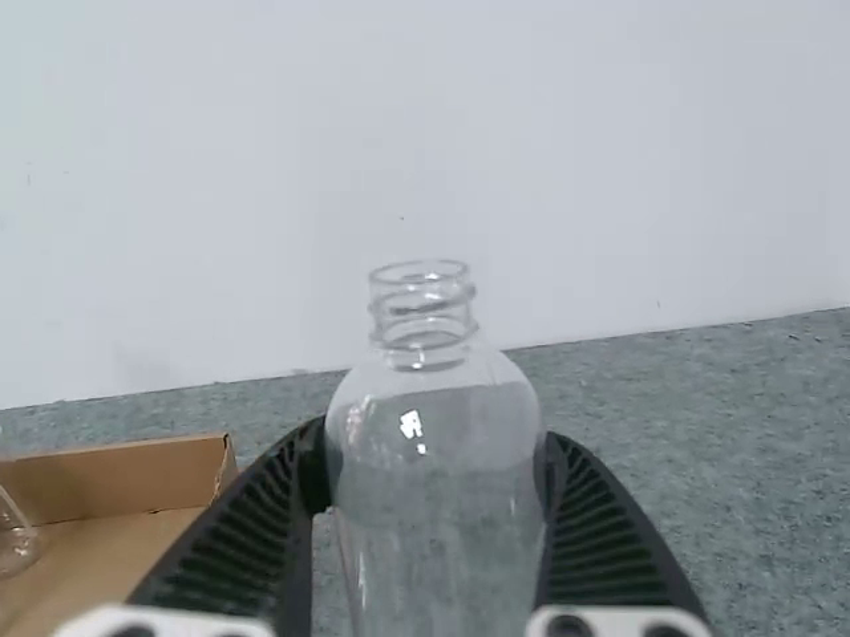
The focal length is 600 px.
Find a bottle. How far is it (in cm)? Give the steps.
Location: (444, 463)
Edge pixels: (327, 448), (542, 448)
Apparent size = 542 - 327 = 215 px
Physical size ≈ 4.3 cm
Distance = focal length * physical size / apparent size = 600 * 4.3 / 215 = 12.0 cm
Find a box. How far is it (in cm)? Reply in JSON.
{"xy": [108, 507], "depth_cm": 38.0}
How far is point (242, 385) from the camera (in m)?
0.526
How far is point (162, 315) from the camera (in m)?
0.498
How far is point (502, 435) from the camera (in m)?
0.115
